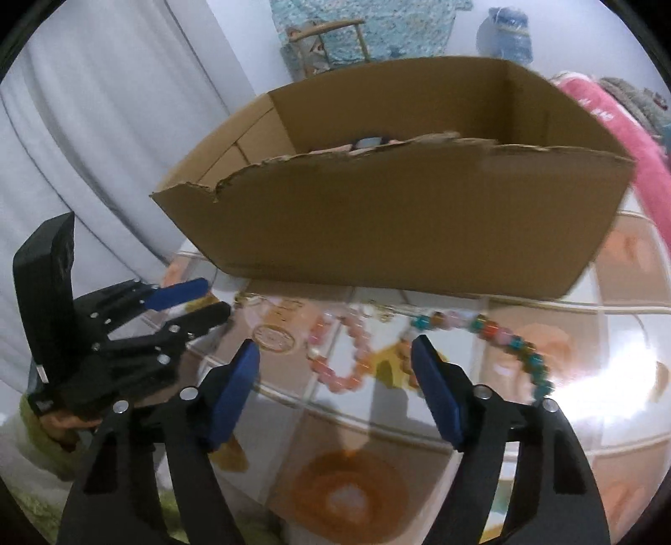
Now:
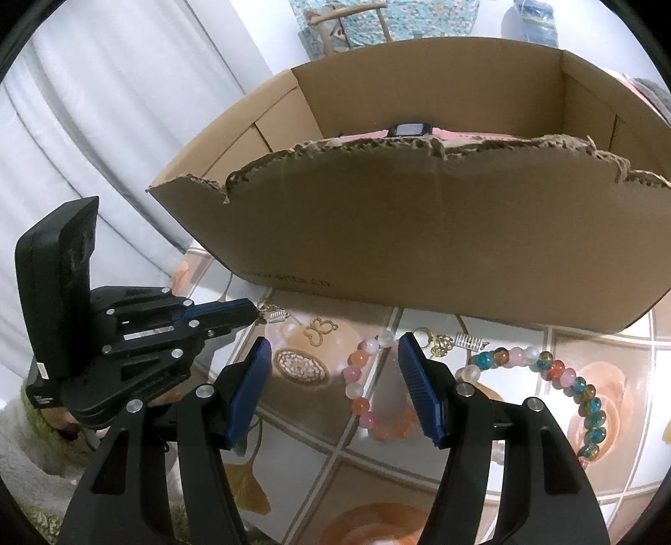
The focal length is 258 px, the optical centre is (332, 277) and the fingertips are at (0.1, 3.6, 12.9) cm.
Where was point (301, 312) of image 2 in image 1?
[274, 296]
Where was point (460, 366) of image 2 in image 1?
[403, 329]
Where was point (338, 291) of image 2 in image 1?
[303, 277]
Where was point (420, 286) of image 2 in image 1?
[368, 267]
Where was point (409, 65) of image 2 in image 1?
[369, 84]
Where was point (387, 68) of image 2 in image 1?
[350, 89]
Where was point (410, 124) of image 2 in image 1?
[371, 138]
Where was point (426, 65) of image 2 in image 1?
[384, 84]
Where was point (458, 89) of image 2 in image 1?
[413, 102]
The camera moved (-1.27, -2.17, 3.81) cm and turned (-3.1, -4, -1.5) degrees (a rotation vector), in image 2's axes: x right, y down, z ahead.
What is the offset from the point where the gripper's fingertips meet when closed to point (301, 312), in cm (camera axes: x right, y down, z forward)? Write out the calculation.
Match in image 1: (274, 296)
Lens distortion: small
With the camera's turn undone = (274, 296) rotated by (3.1, 4, 1.5) degrees = (292, 281)
Disparity in y = 281 − 312 = -31 px
Pixels from centre = 281 − 277 = 4 px
Depth = (focal length × move down − pixels from centre × move ahead) ÷ disparity = (258 × (-2.17) − 4 × 3.81) ÷ (-31) = (-559.86 − 15.24) ÷ (-31) = -575.1 ÷ (-31) = 18.6 cm
Right of the camera = (x − centre x) × depth ÷ focal length = (301 − 332) × 18.6 ÷ 258 = -2.2 cm
Down from the camera = (y − centre y) × depth ÷ focal length = (312 − 277) × 18.6 ÷ 258 = 2.5 cm
From the fingertips = (right, down, depth) − fingertips = (-2.2, 2.5, 18.6) − (0.1, 3.6, 12.9) = (-2.3, -1.1, 5.7) cm
If I closed now, would that point be between the fingertips? no
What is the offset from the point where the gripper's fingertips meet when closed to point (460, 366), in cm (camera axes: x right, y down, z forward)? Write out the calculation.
Match in image 1: (403, 329)
Lens distortion: too large to triangulate
Estimated depth ≈ 12.1 cm
Right of the camera ≈ 6.9 cm
Down from the camera ≈ 4.8 cm
From the fingertips = (right, down, depth) − fingertips = (6.9, 4.8, 12.1) − (0.1, 3.6, 12.9) = (6.8, 1.2, -0.8) cm
If I closed now, would that point be between the fingertips? no
